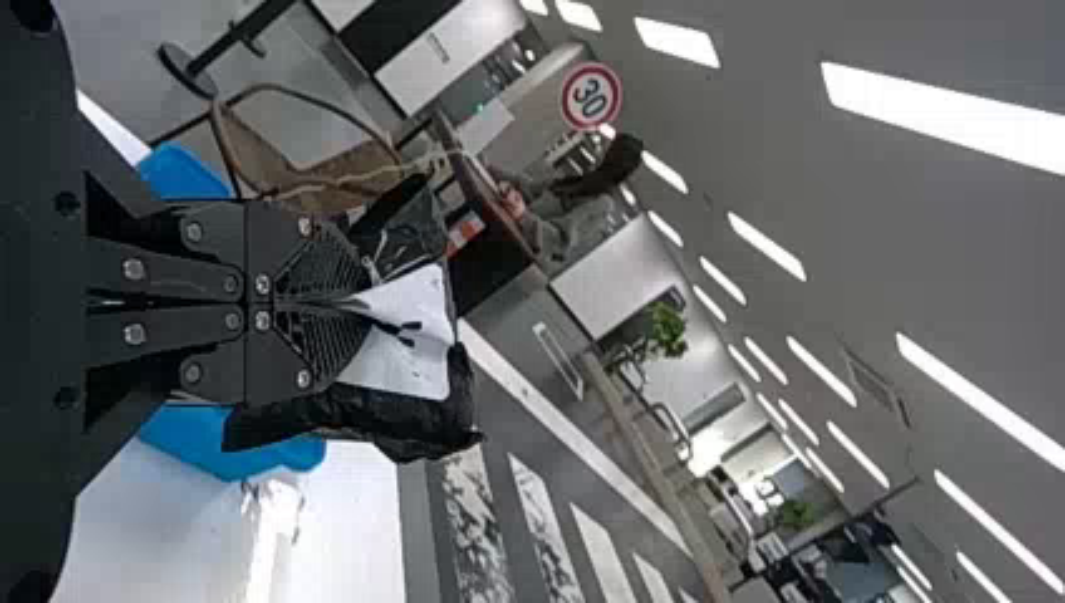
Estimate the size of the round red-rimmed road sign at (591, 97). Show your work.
Actual size ≈ 43.4 cm
Endpoints: (591, 64), (591, 126)
Size in pixels = 126 - 64 = 62 px
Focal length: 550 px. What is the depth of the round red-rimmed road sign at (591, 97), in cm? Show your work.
Distance from the camera = focal length · actual size / size in pixels = 550 · 43.4 / 62 = 385.0 cm
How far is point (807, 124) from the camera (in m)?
3.400
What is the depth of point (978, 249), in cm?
277.9
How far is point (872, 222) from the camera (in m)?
3.447
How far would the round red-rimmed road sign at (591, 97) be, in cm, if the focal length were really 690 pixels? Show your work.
Distance from the camera = focal length · actual size / size in pixels = 690 · 43.4 / 62 = 483.0 cm
